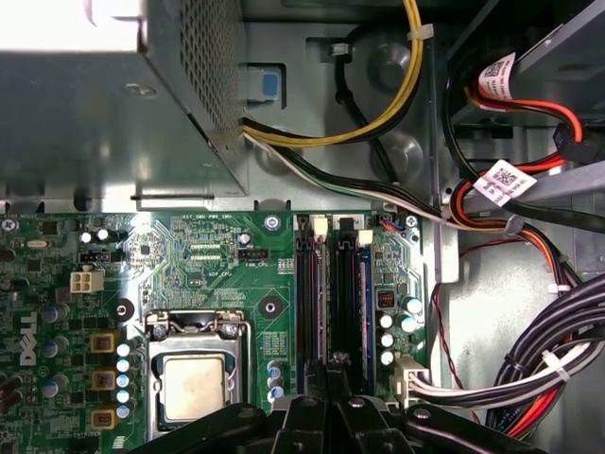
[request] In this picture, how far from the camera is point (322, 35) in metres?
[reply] approx. 0.212 metres
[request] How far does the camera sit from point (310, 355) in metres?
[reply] approx. 0.188 metres
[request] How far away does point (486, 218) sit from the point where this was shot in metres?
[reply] approx. 0.180 metres
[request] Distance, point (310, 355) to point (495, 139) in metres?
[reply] approx. 0.154 metres
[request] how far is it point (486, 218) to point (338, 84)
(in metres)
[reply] approx. 0.106 metres
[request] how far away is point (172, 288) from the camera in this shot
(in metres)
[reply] approx. 0.190 metres
